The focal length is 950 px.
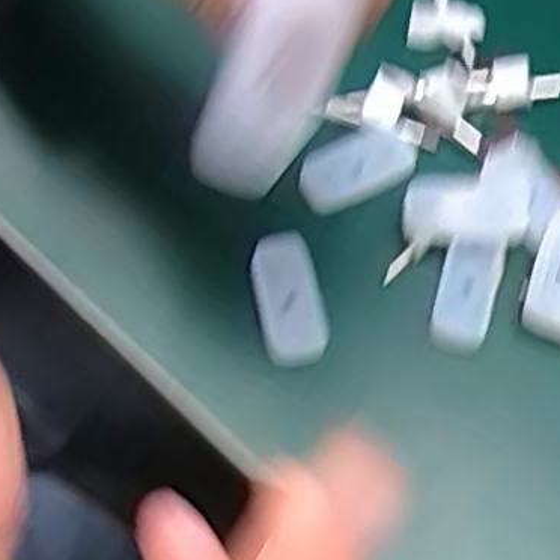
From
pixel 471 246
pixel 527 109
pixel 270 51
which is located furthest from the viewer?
pixel 527 109

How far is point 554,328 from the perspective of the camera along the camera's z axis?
0.323m

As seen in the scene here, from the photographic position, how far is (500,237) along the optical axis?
1.087ft

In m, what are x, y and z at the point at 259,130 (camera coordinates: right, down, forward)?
(-0.004, -0.031, 0.198)

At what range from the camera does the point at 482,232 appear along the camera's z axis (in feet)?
1.088

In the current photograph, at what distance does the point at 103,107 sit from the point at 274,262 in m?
0.105

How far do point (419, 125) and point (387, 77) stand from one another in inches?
1.05

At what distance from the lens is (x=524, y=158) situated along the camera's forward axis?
1.154 feet

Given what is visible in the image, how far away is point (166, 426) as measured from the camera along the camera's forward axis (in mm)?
512

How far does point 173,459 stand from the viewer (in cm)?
51.0

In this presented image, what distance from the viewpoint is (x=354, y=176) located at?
0.355m

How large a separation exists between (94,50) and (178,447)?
222mm

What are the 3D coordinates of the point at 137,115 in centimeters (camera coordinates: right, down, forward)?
(-5.6, -6.5, 37.5)

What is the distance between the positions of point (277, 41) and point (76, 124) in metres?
0.223

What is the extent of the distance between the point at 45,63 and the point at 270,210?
4.65 inches

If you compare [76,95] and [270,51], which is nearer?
[270,51]

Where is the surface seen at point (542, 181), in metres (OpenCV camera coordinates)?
(0.098, -0.037, 0.347)

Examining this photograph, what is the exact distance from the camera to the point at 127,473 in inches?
20.47

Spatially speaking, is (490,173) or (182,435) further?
(182,435)

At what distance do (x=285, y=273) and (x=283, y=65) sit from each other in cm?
15.3

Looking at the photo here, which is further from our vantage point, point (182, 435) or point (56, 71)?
point (182, 435)

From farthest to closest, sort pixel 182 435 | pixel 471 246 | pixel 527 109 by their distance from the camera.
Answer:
pixel 182 435
pixel 527 109
pixel 471 246

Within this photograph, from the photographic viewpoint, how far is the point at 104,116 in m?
0.383
